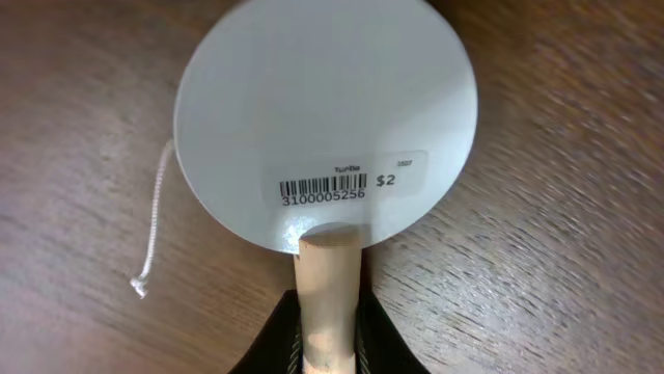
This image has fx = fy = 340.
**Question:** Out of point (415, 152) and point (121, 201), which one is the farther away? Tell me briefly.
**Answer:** Point (121, 201).

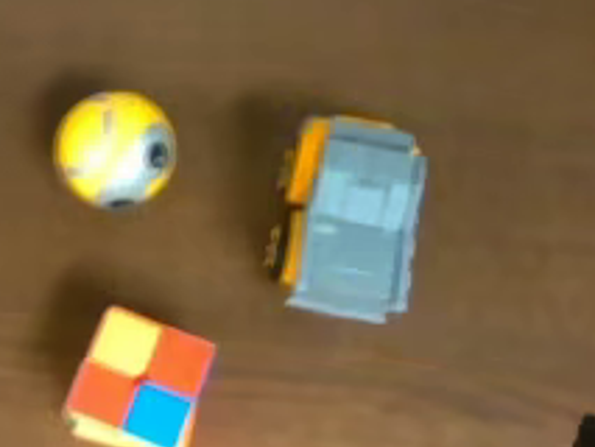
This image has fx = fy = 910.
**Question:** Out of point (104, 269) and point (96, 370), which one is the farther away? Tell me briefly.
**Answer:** Point (104, 269).

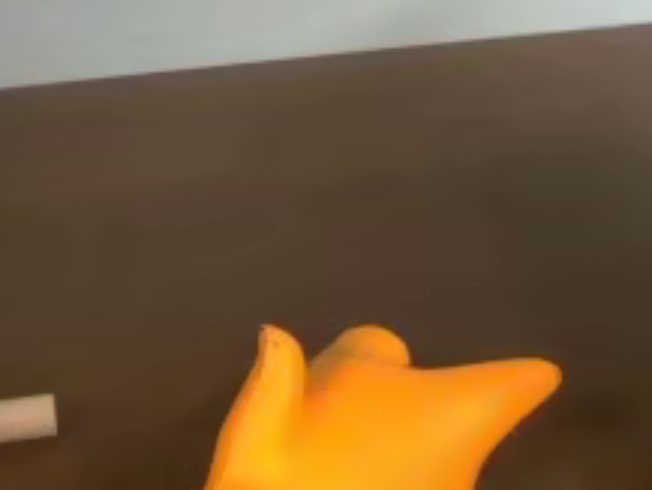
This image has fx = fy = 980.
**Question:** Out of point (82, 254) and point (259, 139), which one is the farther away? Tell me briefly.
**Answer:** Point (259, 139).

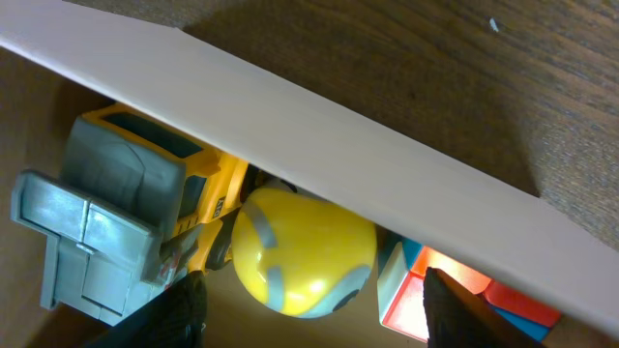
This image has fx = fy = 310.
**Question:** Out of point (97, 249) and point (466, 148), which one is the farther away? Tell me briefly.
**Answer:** Point (466, 148).

